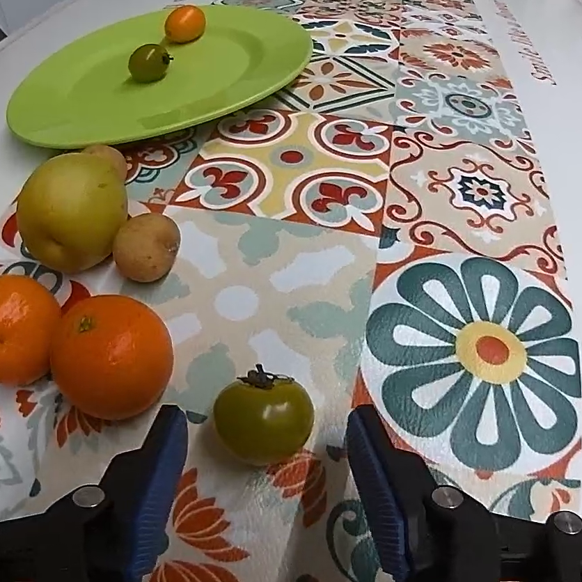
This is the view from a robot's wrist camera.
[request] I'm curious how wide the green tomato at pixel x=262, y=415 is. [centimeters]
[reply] 2.8 cm
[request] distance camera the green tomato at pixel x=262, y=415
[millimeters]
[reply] 115 mm
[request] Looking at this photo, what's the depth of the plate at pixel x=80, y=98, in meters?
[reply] 0.260 m
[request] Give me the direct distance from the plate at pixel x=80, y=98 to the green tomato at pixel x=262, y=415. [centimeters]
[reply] 26.2 cm
